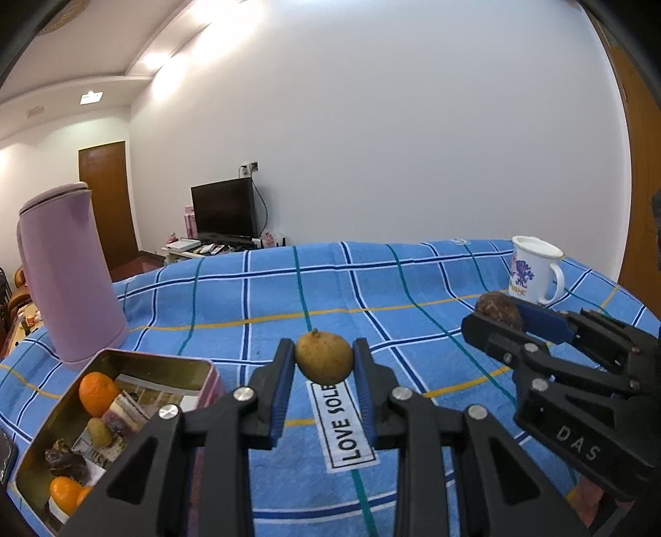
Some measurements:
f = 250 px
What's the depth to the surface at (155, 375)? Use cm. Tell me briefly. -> Roughly 19.8 centimeters.
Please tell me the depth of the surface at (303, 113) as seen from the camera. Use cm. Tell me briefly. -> The depth is 136.5 centimeters.
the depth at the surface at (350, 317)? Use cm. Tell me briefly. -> Looks like 31.9 centimeters.
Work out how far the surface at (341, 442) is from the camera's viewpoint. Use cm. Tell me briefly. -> That's 16.2 centimeters.
